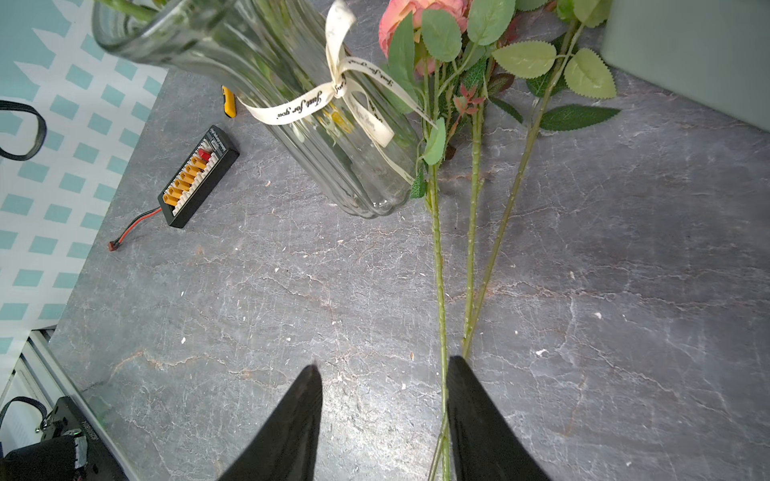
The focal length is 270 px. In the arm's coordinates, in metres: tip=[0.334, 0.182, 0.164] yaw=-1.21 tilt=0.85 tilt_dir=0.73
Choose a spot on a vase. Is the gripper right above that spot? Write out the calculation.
Vase: at (255, 44)
Where the gripper would land: (447, 352)
Error right in the picture ≈ -0.046 m
Error up in the picture ≈ 0.130 m
Picture right, in the arm's axes = (cos(yaw), sin(yaw)) = (cos(-1.21), sin(-1.21)) = (0.353, -0.936)
Picture up, in the arm's axes = (-sin(yaw), cos(yaw)) = (0.936, 0.353)
Move = error right × picture right + error up × picture up = -0.046 × (0.353, -0.936) + 0.130 × (0.936, 0.353) = (0.105, 0.089) m
New position = tip + move = (0.334, 0.182) + (0.105, 0.089) = (0.439, 0.271) m
Distance to move = √(0.105² + 0.089²) = 0.138 m
Lined up (within 0.02 m)? 0.138 ≥ 0.02, so no
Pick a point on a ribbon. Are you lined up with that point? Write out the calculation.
Ribbon: at (292, 111)
Where the gripper would land: (447, 352)
Error right in the picture ≈ -0.054 m
Error up in the picture ≈ 0.126 m
Picture right, in the arm's axes = (cos(yaw), sin(yaw)) = (cos(-1.21), sin(-1.21)) = (0.353, -0.936)
Picture up, in the arm's axes = (-sin(yaw), cos(yaw)) = (0.936, 0.353)
Move = error right × picture right + error up × picture up = -0.054 × (0.353, -0.936) + 0.126 × (0.936, 0.353) = (0.099, 0.095) m
New position = tip + move = (0.334, 0.182) + (0.099, 0.095) = (0.433, 0.277) m
Distance to move = √(0.099² + 0.095²) = 0.137 m
Lined up (within 0.02 m)? 0.137 ≥ 0.02, so no
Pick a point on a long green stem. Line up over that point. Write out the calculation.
Long green stem: at (570, 39)
Where the gripper would land: (447, 352)
Error right in the picture ≈ 0.128 m
Error up in the picture ≈ 0.248 m
Picture right, in the arm's axes = (cos(yaw), sin(yaw)) = (cos(-1.21), sin(-1.21)) = (0.353, -0.936)
Picture up, in the arm's axes = (-sin(yaw), cos(yaw)) = (0.936, 0.353)
Move = error right × picture right + error up × picture up = 0.128 × (0.353, -0.936) + 0.248 × (0.936, 0.353) = (0.277, -0.032) m
New position = tip + move = (0.334, 0.182) + (0.277, -0.032) = (0.611, 0.150) m
Distance to move = √(0.277² + (-0.032)²) = 0.279 m
Lined up already (within 0.02 m)? 0.279 ≥ 0.02, so no
